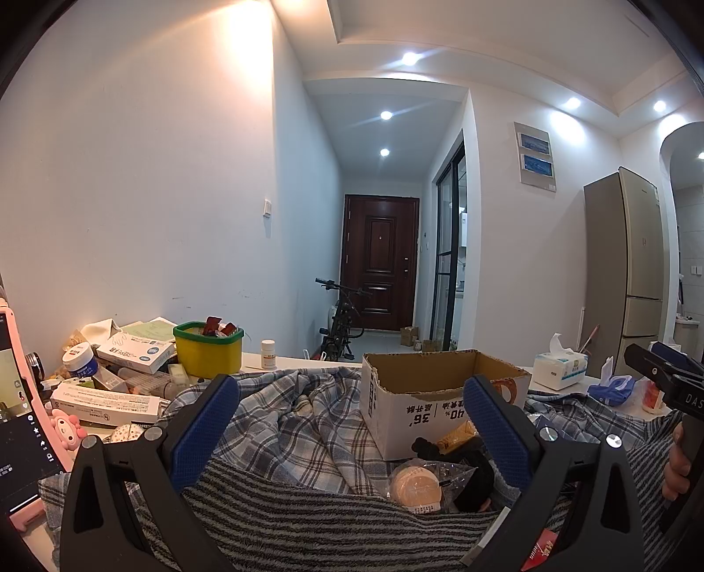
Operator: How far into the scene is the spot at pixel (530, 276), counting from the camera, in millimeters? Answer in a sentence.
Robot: From the viewpoint of this photo, the spot at pixel (530, 276) is 1498 millimeters away.
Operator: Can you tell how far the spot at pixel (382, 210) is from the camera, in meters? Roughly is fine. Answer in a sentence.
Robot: From the lens, the spot at pixel (382, 210) is about 4.22 meters away.
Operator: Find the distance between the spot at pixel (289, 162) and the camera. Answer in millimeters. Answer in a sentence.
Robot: The spot at pixel (289, 162) lies at roughly 1633 millimeters from the camera.
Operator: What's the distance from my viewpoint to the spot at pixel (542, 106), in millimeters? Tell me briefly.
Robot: The depth of the spot at pixel (542, 106) is 1343 millimeters.
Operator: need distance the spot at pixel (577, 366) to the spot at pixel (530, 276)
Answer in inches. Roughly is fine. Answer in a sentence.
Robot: Measured point to point, the spot at pixel (577, 366) and the spot at pixel (530, 276) are 50 inches apart.
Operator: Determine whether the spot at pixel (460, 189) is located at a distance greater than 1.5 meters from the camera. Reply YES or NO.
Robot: YES
